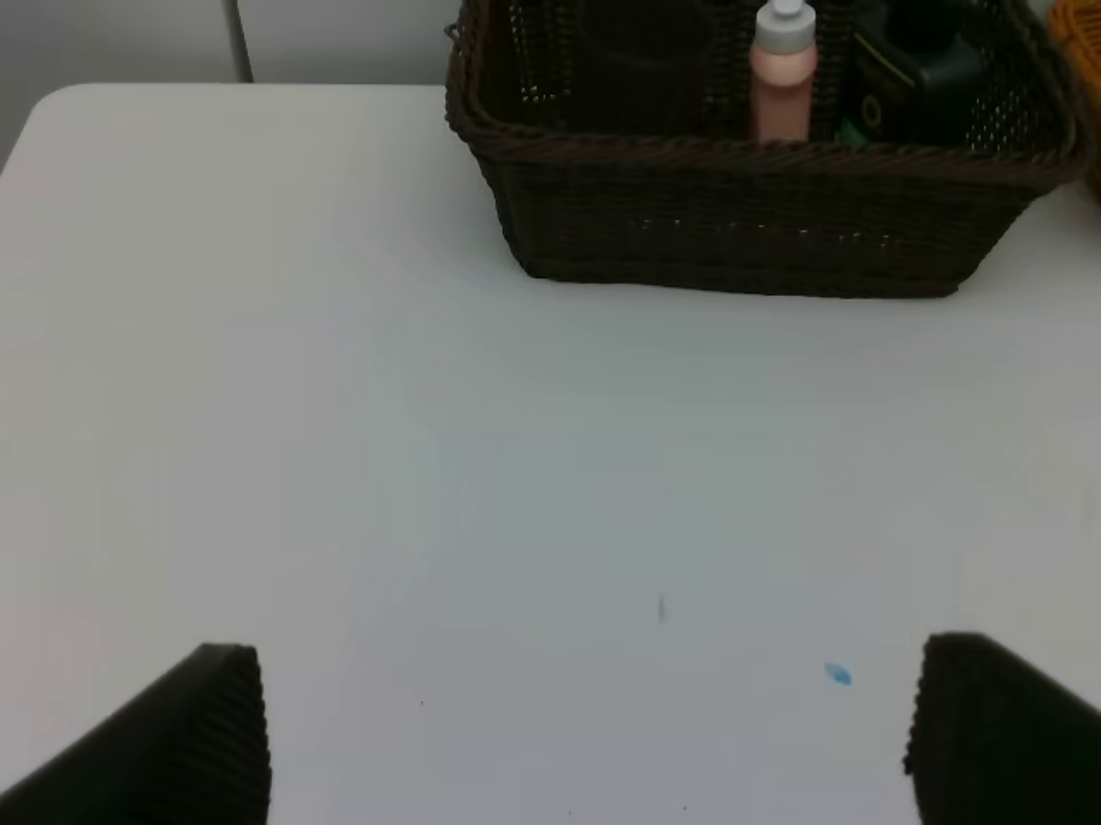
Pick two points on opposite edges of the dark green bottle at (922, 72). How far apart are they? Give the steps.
Actual size ≈ 7.2 cm
Endpoints: (850, 71), (982, 73)
Size in pixels = sqrt((982 - 850)^2 + (73 - 71)^2) = 132 px
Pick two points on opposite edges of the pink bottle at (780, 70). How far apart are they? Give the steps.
Actual size ≈ 3.0 cm
Endpoints: (752, 70), (814, 70)
Size in pixels = 814 - 752 = 62 px
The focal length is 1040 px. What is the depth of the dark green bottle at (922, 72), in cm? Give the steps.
Distance from the camera = focal length * actual size / size in pixels = 1040 * 7.2 / 132 = 56.7 cm
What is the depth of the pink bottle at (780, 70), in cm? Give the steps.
Distance from the camera = focal length * actual size / size in pixels = 1040 * 3.0 / 62 = 50.3 cm
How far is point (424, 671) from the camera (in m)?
0.41
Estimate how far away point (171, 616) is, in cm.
41.7
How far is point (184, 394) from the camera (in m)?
0.49
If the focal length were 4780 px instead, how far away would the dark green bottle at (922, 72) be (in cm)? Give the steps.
Distance from the camera = focal length * actual size / size in pixels = 4780 * 7.2 / 132 = 260.7 cm
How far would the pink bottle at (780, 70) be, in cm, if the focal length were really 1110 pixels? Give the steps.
Distance from the camera = focal length * actual size / size in pixels = 1110 * 3.0 / 62 = 53.7 cm
